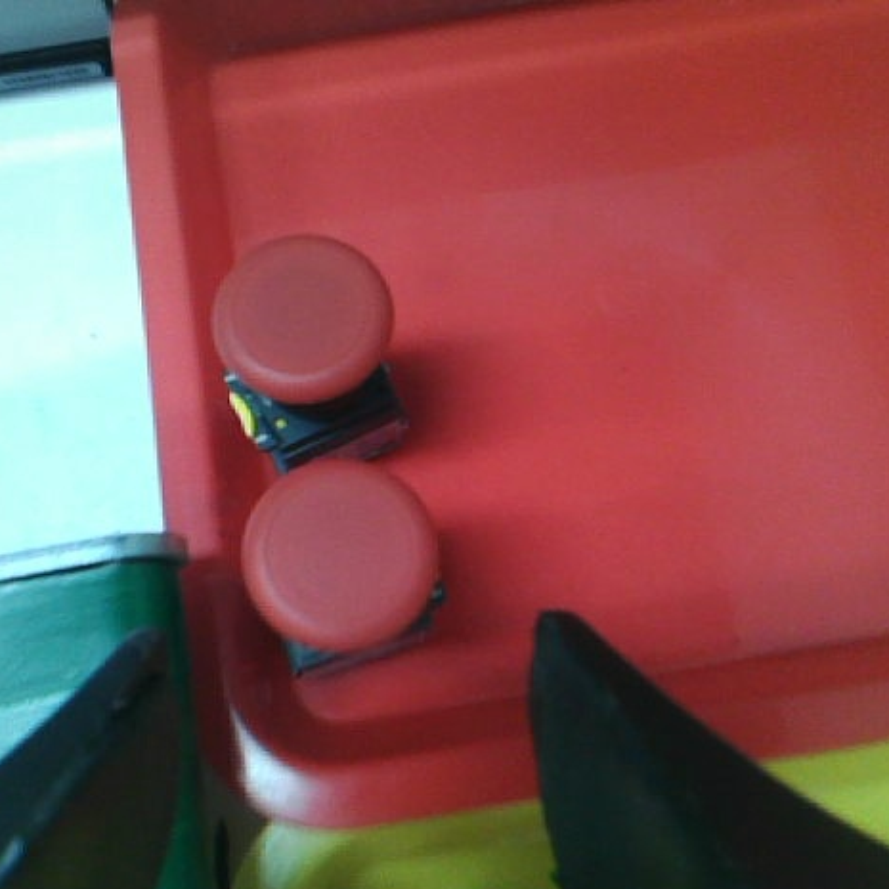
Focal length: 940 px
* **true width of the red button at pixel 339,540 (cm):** 3.8
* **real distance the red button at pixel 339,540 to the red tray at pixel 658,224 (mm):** 161
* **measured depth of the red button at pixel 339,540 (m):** 0.186
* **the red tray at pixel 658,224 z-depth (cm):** 28.5
